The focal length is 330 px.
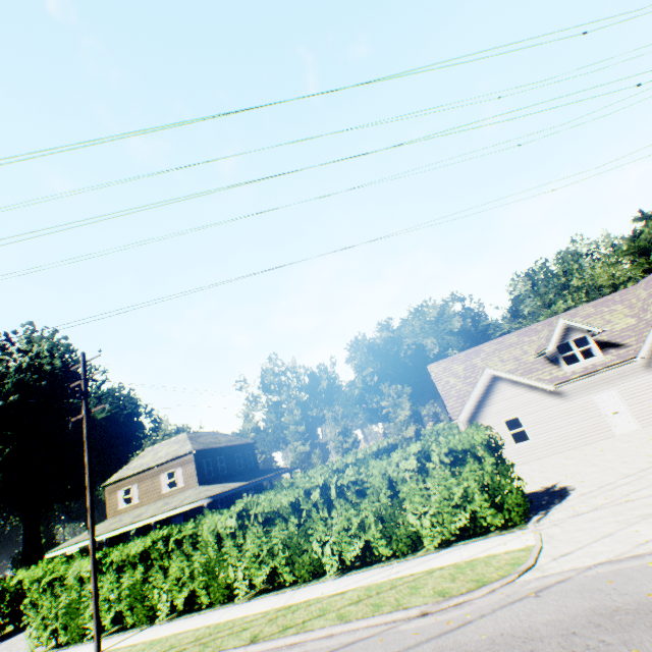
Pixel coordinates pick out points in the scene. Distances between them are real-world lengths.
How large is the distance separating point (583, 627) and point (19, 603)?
34.0 meters

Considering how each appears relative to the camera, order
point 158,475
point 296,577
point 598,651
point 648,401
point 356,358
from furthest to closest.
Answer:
point 356,358
point 158,475
point 648,401
point 296,577
point 598,651

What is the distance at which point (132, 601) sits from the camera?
13.5m

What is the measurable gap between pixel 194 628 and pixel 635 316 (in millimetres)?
28012

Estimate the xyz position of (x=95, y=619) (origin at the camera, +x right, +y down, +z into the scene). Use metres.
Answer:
(-8.65, 11.02, 12.23)

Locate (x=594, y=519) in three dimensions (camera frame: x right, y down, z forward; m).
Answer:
(7.42, 5.34, 9.02)

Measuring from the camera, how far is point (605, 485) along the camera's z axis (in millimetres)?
11242

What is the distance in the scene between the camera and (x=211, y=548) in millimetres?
13008

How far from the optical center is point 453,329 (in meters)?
65.1

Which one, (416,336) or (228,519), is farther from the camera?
(416,336)

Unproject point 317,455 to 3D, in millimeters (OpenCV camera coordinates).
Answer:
(-1785, 26770, 67188)

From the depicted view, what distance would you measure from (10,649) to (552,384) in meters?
32.8

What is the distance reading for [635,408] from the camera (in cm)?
1767

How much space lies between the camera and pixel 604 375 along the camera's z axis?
18469 millimetres

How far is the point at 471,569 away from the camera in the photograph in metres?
8.45

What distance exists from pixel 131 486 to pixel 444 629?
1255 inches

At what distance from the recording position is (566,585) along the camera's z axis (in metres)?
6.64

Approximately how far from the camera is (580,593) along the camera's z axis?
627 cm

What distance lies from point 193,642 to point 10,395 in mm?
49387

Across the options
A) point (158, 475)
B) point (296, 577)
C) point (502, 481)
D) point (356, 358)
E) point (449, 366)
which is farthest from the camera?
point (356, 358)

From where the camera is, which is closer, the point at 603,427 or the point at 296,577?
the point at 296,577

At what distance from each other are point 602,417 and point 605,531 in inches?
510

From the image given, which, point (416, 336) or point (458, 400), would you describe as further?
point (416, 336)
